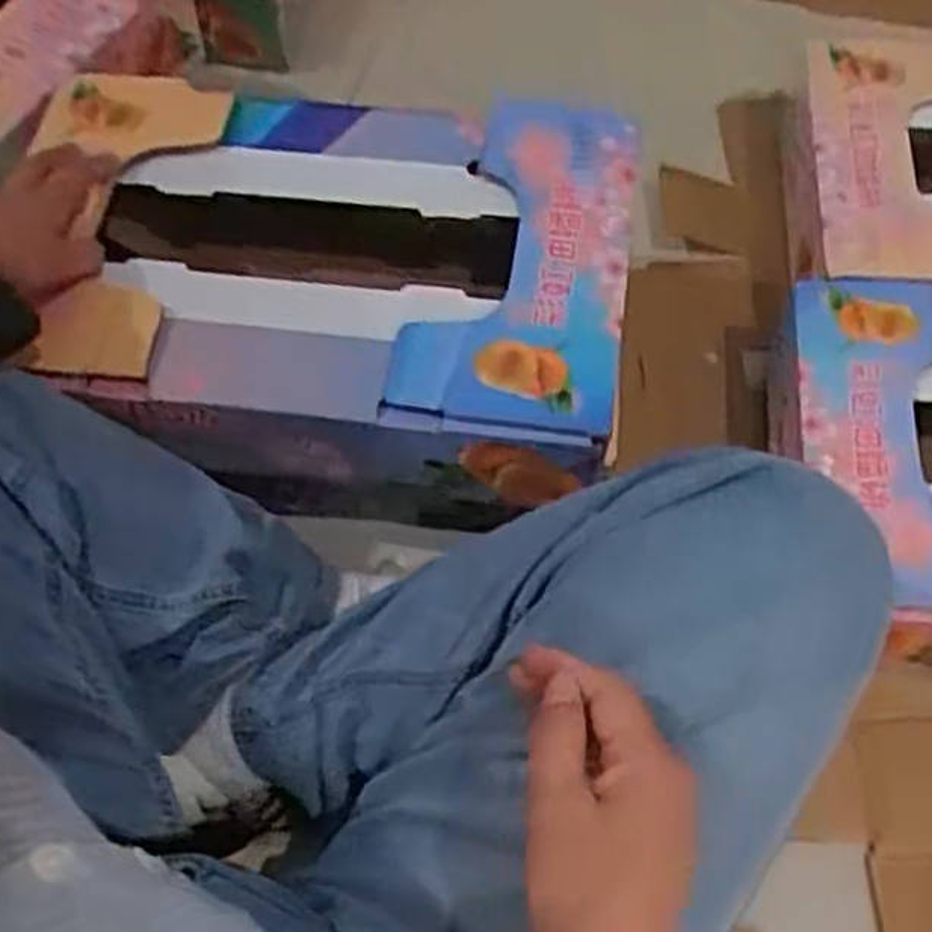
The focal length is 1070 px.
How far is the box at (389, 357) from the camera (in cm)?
68.9
